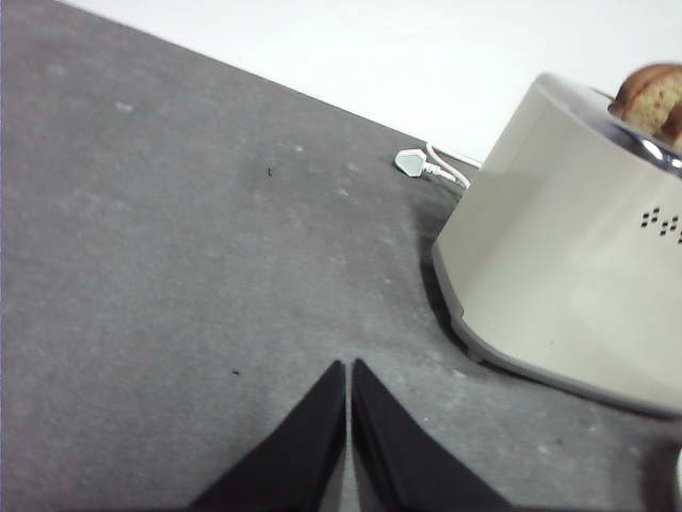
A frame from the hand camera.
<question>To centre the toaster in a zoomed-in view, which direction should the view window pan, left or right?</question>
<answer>Right.</answer>
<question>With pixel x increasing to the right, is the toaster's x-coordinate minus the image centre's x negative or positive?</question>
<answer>Positive.</answer>
